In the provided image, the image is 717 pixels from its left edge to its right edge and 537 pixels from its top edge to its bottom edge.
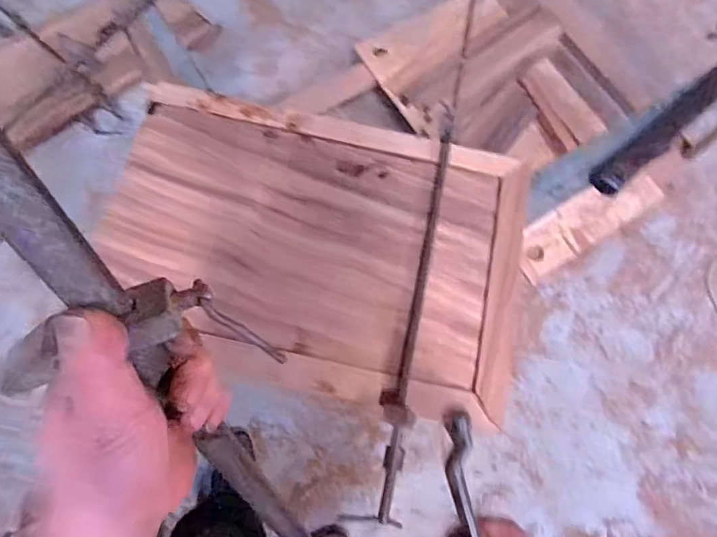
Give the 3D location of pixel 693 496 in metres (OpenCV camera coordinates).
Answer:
(0.805, 0.549, 1.213)

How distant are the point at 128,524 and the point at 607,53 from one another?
1873 millimetres

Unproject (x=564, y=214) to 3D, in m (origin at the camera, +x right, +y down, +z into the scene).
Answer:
(0.503, -0.132, 1.228)

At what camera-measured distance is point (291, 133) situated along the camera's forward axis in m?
0.654

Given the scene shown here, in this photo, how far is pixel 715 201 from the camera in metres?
1.446

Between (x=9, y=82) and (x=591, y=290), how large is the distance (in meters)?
1.625

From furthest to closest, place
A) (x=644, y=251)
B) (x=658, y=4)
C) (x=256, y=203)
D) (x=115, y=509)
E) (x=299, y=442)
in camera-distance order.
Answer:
(x=658, y=4), (x=644, y=251), (x=299, y=442), (x=256, y=203), (x=115, y=509)

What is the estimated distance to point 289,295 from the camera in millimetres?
595

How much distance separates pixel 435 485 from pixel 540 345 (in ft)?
1.507

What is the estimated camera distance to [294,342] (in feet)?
1.881

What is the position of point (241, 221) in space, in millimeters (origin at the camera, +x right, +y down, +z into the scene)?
(-142, -57, 610)

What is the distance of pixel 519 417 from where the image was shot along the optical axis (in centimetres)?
125.2

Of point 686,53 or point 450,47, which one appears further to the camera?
point 686,53

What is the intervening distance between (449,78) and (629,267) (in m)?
0.702

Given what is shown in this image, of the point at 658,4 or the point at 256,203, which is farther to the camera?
the point at 658,4

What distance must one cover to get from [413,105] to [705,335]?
0.966 metres

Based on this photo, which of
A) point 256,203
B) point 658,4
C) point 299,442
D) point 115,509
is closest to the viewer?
point 115,509

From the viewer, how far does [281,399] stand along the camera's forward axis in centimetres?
124.9

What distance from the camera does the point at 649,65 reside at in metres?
1.590

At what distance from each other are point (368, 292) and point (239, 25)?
139.4cm

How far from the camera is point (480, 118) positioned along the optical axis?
1.217 metres

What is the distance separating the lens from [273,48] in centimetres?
163.2

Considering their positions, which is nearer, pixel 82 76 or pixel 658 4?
pixel 82 76
